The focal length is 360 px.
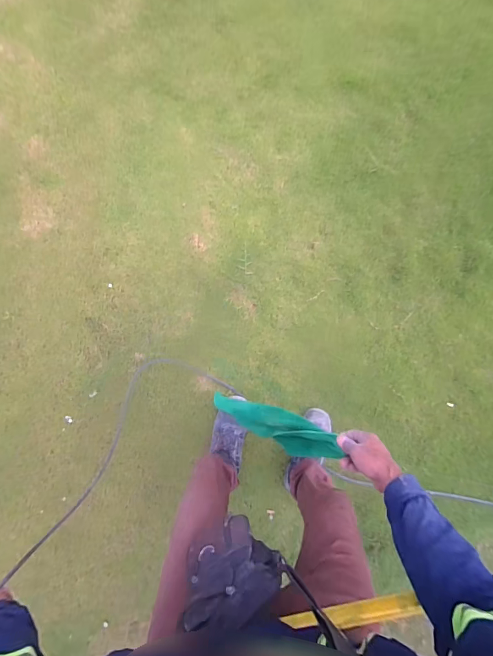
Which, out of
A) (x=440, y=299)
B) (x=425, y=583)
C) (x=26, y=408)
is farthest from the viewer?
(x=26, y=408)

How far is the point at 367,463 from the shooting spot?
2.133ft

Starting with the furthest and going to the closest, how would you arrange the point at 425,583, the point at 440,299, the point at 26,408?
the point at 26,408
the point at 440,299
the point at 425,583

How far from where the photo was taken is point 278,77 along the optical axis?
118.3 centimetres

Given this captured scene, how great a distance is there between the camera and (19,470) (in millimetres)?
1295

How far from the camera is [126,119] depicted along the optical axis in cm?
122.8

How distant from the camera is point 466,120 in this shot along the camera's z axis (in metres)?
1.146

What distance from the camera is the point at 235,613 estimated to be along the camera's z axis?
20.78 inches

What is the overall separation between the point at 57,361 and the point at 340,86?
1316mm

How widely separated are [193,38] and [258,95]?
274mm

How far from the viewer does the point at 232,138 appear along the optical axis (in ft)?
3.967

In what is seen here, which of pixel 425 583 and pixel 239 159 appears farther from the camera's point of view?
pixel 239 159

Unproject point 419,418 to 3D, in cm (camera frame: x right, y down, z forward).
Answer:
(57.4, 30.3, 121.4)

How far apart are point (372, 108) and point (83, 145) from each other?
96.8 cm

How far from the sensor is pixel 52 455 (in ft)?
4.257

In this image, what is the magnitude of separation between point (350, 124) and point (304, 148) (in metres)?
0.160

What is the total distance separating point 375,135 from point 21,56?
1.217 meters

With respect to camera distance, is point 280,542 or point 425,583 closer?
point 425,583

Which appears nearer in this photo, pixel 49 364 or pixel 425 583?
pixel 425 583

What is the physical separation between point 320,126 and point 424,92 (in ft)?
1.142

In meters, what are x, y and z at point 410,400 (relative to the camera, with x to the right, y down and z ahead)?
(0.542, 0.242, 1.208)

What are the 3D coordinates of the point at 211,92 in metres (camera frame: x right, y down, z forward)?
(-0.114, -0.774, 1.198)

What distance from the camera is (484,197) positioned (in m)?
1.137
